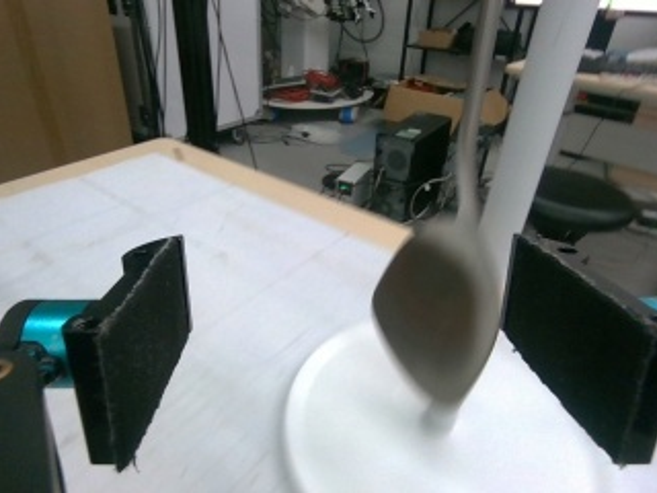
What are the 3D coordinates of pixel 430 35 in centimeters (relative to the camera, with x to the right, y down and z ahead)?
(68.3, -142.6, 305.6)

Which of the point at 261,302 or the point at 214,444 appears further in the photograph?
the point at 261,302

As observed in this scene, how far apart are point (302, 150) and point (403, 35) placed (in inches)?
55.42

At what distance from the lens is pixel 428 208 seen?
1969mm

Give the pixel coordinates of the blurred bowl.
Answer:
(436, 313)

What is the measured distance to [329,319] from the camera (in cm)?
39.6

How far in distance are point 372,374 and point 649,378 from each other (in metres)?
0.276

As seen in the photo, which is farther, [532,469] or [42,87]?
[42,87]

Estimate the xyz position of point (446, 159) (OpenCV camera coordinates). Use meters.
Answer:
(0.493, -0.367, 1.910)

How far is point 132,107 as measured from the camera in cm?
224.0

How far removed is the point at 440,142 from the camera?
189.2cm

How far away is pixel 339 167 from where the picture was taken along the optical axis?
98.96 inches

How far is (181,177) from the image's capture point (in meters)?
0.637

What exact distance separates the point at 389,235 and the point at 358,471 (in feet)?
1.007

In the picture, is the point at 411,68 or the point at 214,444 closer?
the point at 214,444

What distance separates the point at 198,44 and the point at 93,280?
1.204 m

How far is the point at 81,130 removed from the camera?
1.913 meters

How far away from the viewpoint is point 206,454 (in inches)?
11.07
